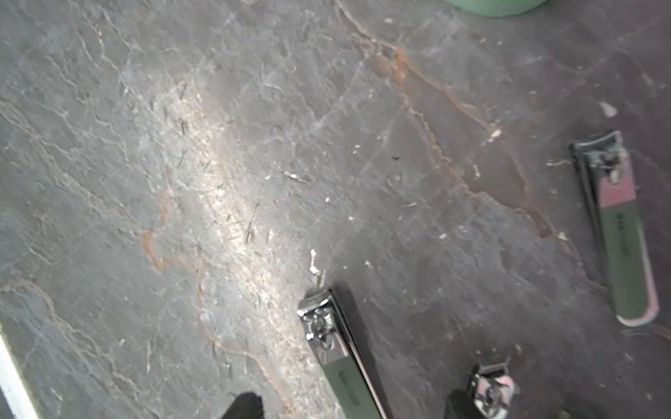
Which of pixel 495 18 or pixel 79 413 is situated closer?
pixel 495 18

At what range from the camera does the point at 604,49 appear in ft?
0.394

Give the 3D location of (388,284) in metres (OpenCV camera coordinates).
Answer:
(0.018, 0.023, 0.135)

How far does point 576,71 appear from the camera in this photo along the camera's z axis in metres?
0.122

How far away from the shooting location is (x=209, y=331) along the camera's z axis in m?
0.144

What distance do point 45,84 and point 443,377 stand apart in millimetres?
166

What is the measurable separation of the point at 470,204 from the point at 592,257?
0.135ft

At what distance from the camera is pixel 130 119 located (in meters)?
0.142

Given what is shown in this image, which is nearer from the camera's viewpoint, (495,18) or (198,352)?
(495,18)

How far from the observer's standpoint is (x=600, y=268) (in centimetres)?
12.6

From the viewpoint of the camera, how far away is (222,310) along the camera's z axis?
143mm

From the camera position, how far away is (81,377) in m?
0.152

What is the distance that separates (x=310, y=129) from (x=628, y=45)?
0.102m

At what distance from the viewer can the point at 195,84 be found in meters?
0.138

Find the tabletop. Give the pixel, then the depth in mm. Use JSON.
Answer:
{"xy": [85, 95], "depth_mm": 143}

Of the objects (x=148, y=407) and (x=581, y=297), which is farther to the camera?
(x=148, y=407)

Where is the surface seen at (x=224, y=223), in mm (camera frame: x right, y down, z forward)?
(-38, 4, 140)

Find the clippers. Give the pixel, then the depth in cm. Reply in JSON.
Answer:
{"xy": [346, 374], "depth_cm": 12.8}

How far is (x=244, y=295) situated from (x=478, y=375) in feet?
0.263
